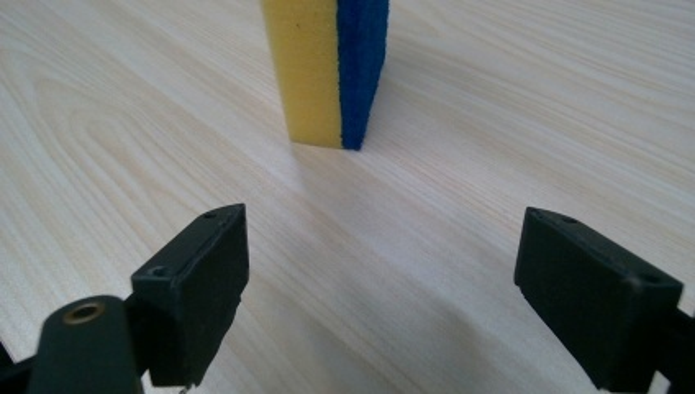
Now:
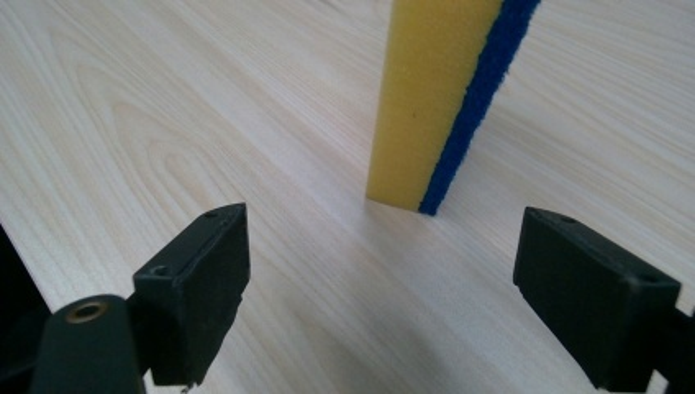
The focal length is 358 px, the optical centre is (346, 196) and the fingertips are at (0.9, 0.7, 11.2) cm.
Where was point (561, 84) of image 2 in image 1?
[489, 22]
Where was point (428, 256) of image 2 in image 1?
[364, 196]
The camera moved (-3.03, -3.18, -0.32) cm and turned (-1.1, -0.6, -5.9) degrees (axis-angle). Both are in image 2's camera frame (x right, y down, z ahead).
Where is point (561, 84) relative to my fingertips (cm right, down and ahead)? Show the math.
Match in image 1: (489, 22)
Lens distortion: small
With the camera's turn undone = (489, 22) rotated by (1.1, 0.6, 5.9) degrees = (512, 29)
Shift in y = 29 - 84 = -55 px
Pixels from centre = 29 - 196 = -167 px
Depth = (focal length · move down - pixels from centre · move ahead) / shift = (358 · (-3.18) - (-167) · (-0.32)) / (-55) = (-1138.44 - 53.44) / (-55) = -1191.88 / (-55) = 21.7 cm
Right of the camera = (x - centre x) · depth / focal length = (561 - 346) · 21.7 / 358 = 13.0 cm
Down from the camera = (y - centre y) · depth / focal length = (84 - 196) · 21.7 / 358 = -6.8 cm
Offset = (right, down, depth) - fingertips = (13.0, -6.8, 21.7) - (0.9, 0.7, 11.2) = (12.1, -7.5, 10.5) cm
If I closed now, would that point be between the fingertips? no
